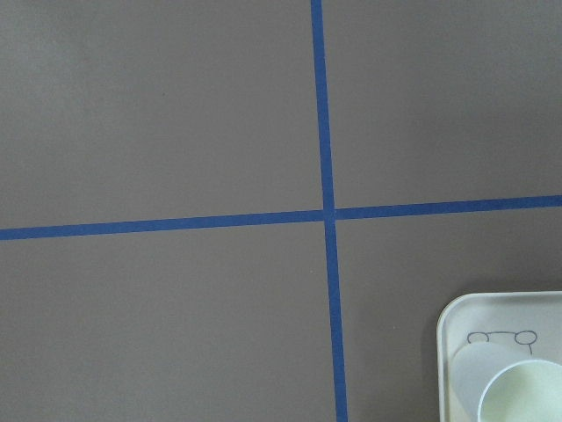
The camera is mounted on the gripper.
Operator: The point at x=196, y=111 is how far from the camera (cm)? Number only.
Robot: 37.2
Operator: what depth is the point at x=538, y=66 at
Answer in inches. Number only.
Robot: 14.3
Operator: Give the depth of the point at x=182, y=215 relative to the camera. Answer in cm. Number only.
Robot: 36.9
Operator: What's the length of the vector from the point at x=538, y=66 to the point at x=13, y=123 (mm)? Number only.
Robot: 481
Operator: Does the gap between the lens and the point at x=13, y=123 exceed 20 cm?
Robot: yes
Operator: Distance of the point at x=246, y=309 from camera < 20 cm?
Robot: no
